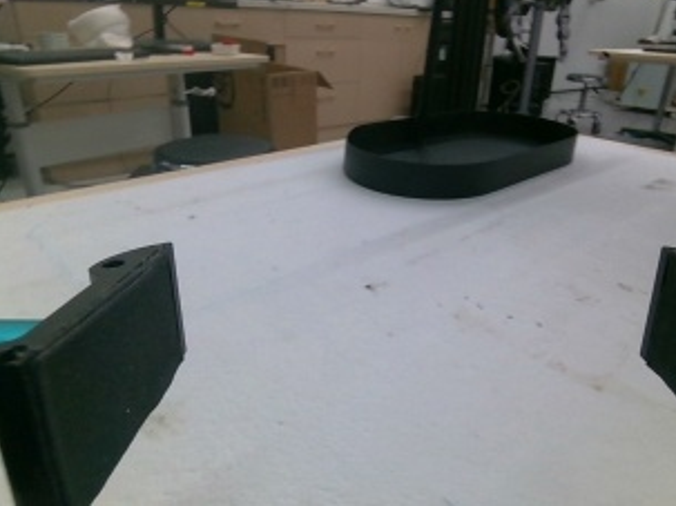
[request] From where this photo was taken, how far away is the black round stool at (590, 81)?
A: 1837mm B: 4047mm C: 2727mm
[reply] B
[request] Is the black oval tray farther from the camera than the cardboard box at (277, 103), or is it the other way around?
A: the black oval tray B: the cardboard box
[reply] B
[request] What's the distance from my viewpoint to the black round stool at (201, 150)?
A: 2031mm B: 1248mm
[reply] B
